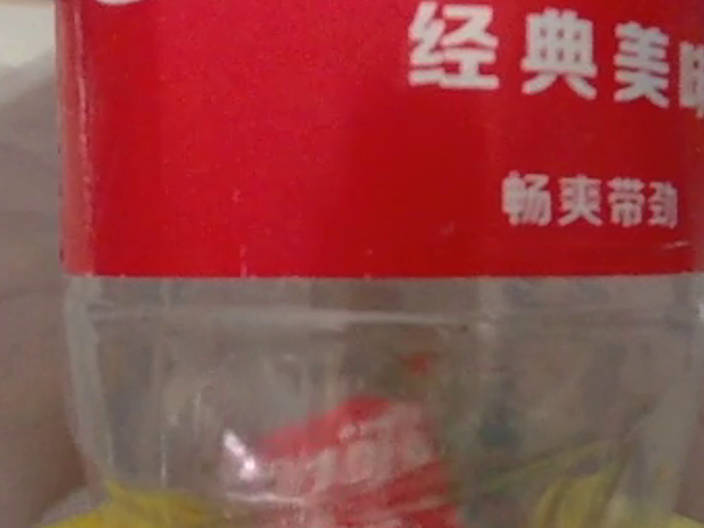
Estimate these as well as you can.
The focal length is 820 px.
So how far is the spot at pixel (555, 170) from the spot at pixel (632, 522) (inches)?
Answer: 1.2 inches
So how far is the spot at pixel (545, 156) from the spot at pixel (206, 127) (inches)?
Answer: 1.0 inches
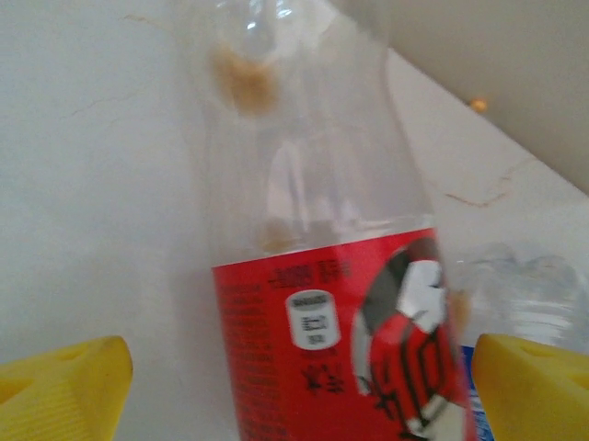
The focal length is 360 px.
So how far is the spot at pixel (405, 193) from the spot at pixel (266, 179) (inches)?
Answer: 3.1 inches
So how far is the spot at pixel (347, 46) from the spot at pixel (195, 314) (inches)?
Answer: 6.0 inches
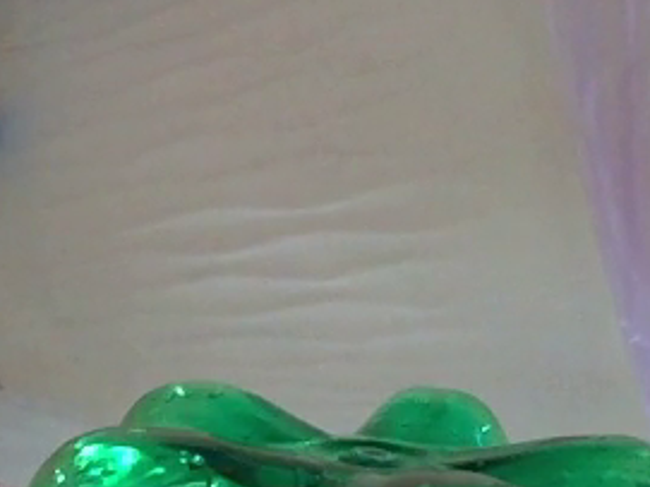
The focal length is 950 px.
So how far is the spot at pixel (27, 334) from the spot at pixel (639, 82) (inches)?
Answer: 8.4 inches
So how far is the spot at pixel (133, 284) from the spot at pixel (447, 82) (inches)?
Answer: 4.6 inches
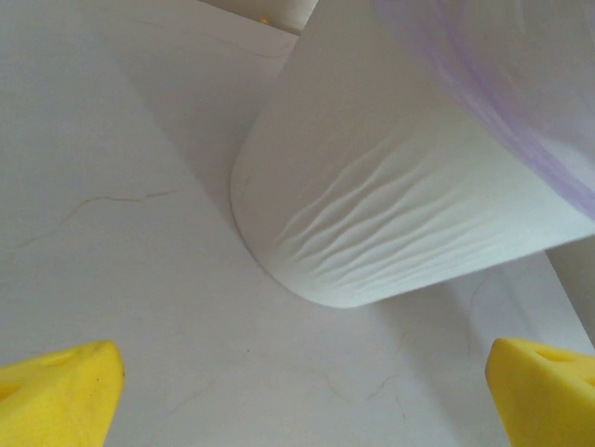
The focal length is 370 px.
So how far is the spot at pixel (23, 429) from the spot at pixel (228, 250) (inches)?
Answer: 10.1 inches
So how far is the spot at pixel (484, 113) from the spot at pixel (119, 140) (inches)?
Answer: 11.2 inches
